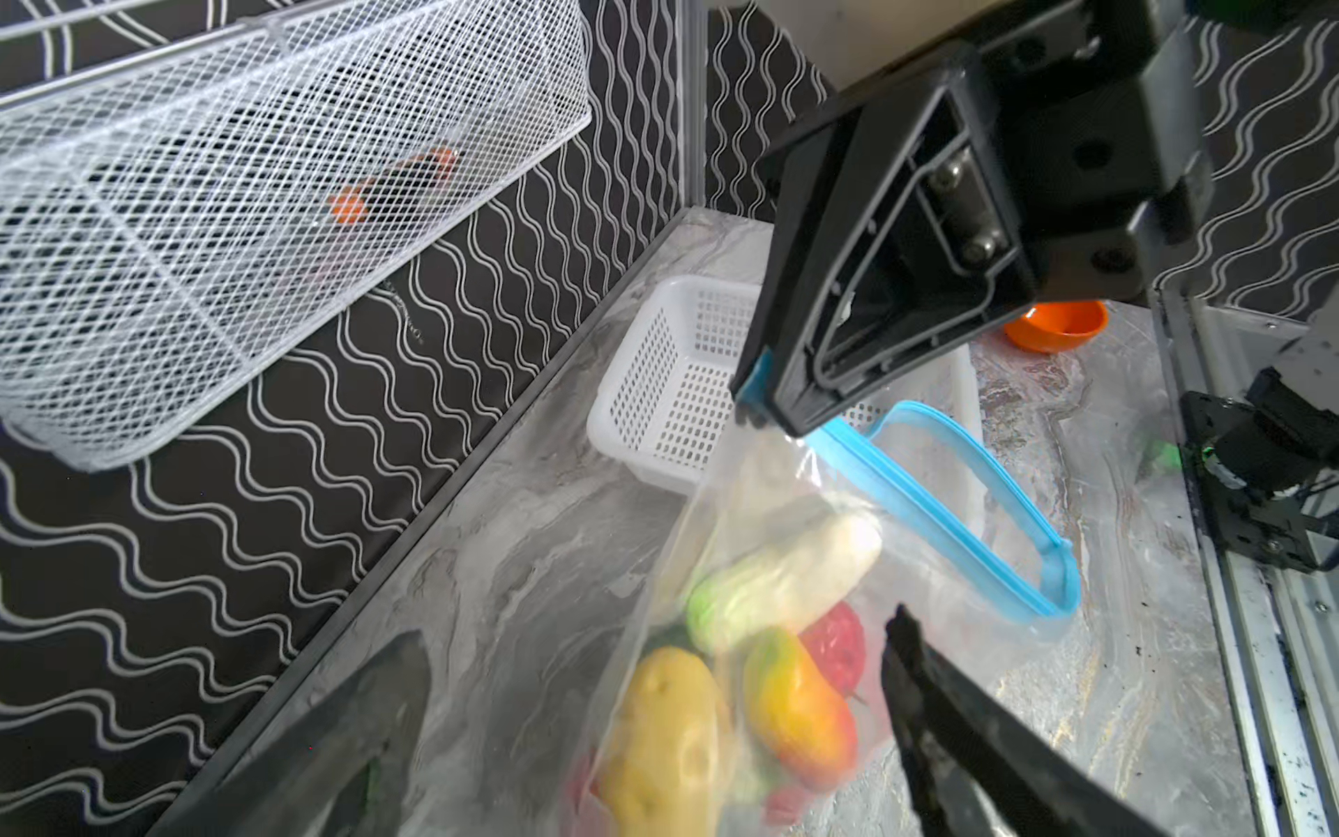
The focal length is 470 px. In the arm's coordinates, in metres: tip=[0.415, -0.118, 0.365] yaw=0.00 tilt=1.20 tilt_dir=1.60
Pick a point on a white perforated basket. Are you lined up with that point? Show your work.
White perforated basket: at (230, 178)
Where the gripper would land if lowered vertically: (695, 792)
Error right in the image ≈ -0.186 m
Error up in the image ≈ 0.182 m
Image right, in the arm's axes = (cos(yaw), sin(yaw)) = (cos(0.00), sin(0.00)) = (1.000, 0.000)
Image up, in the arm's axes = (-sin(yaw), cos(yaw)) = (0.000, 1.000)
Move = error right × image right + error up × image up = -0.186 × (1.000, 0.000) + 0.182 × (0.000, 1.000) = (-0.186, 0.182) m
Target = tip + move = (0.415, -0.118) + (-0.186, 0.182) = (0.229, 0.064) m
Distance to move = √((-0.186)² + 0.182²) = 0.260 m
Lined up (within 0.02 m)? 0.260 ≥ 0.02, so no
